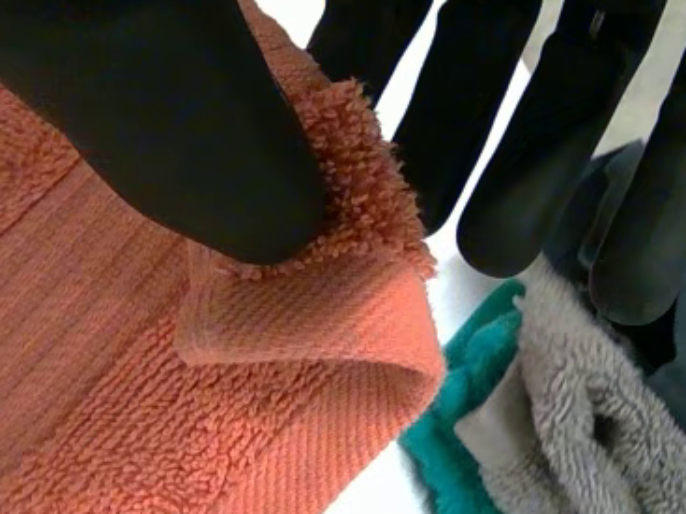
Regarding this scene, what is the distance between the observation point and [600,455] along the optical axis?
0.224 metres

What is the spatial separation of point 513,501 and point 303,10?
247 millimetres

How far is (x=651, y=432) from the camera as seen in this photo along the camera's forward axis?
0.214 m

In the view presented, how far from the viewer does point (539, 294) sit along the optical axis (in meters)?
0.294

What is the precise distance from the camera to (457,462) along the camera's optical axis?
0.278 metres

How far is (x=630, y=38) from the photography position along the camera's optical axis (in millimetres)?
124

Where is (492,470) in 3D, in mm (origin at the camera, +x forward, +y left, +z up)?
(251, -52, -75)

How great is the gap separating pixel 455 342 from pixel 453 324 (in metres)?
0.021

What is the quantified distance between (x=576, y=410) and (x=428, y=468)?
82mm

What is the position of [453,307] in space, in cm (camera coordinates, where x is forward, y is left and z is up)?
(37.1, -5.6, -2.6)

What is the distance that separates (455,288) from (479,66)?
0.254 m

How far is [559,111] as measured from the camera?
0.125m

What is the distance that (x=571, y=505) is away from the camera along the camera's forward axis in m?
0.239

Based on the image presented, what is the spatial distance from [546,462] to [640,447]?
3.3 centimetres

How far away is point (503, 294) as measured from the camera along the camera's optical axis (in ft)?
1.270

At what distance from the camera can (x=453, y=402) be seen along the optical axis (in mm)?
281

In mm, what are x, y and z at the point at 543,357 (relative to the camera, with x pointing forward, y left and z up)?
(231, -64, -32)
